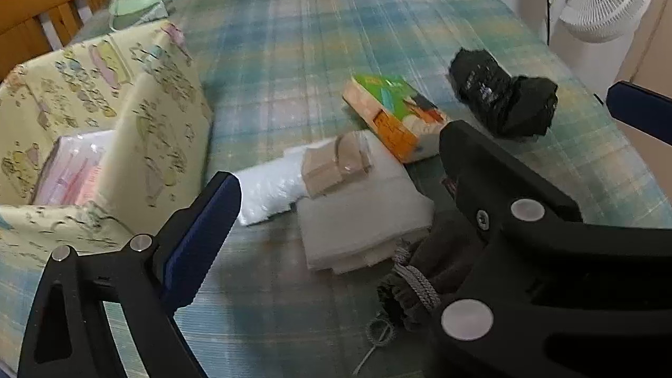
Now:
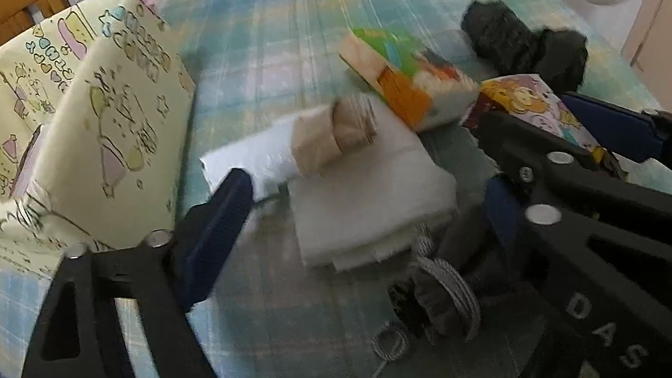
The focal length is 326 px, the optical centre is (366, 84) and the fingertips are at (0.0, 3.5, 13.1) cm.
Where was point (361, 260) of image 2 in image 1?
[355, 265]
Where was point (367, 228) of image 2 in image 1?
[360, 240]
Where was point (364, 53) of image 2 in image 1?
[363, 97]
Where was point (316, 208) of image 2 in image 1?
[320, 224]
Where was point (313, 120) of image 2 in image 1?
[319, 152]
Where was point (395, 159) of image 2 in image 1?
[385, 186]
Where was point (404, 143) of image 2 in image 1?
[393, 173]
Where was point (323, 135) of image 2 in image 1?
[328, 166]
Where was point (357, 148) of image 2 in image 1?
[355, 176]
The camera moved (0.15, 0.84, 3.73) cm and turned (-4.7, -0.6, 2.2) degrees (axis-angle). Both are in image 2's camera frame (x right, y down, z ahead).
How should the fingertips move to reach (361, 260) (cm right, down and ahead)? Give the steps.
In image 1: (355, 265)
Lens distortion: too large to triangulate
Depth ≈ 12.8 cm
Right of the camera ≈ -0.2 cm
Down from the camera ≈ 7.7 cm
Offset = (right, down, depth) − fingertips = (-0.2, 7.7, 12.8) − (0.0, 3.5, 13.1) = (-0.2, 4.2, -0.3) cm
Between the fingers? no
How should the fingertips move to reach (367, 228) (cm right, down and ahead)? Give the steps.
In image 1: (360, 240)
Lens distortion: too large to triangulate
Depth ≈ 12.8 cm
Right of the camera ≈ 0.0 cm
Down from the camera ≈ 6.1 cm
Offset = (right, down, depth) − fingertips = (0.0, 6.1, 12.8) − (0.0, 3.5, 13.1) = (0.0, 2.6, -0.3) cm
Between the fingers? no
